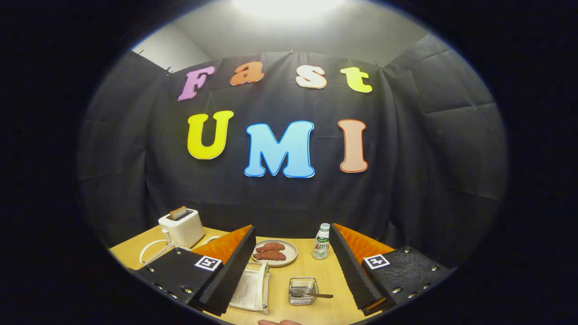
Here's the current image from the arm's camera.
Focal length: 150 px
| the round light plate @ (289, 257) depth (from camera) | 500 mm. |
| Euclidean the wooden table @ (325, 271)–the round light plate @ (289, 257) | 163 mm. |
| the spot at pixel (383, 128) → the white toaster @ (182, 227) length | 1139 mm. |
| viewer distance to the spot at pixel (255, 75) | 693 mm. |
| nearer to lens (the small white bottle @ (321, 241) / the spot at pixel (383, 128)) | The small white bottle @ (321, 241). |
